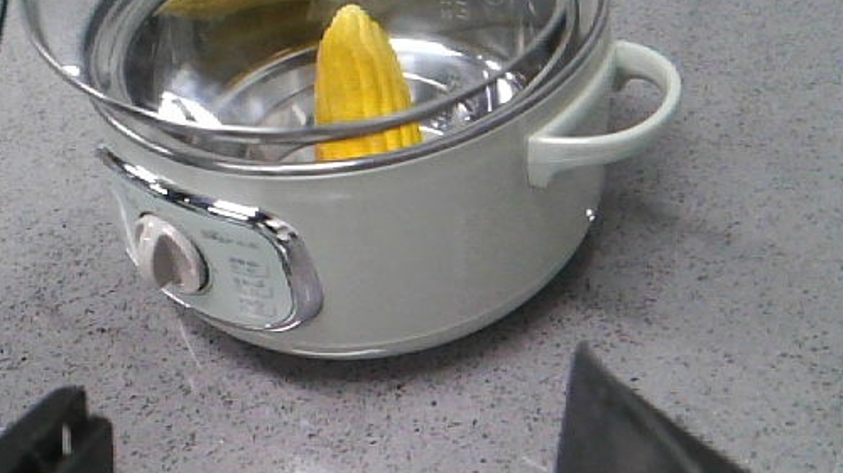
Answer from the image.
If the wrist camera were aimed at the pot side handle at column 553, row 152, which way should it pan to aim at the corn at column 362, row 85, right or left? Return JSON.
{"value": "left"}

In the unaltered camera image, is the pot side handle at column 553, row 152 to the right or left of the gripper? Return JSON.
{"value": "right"}

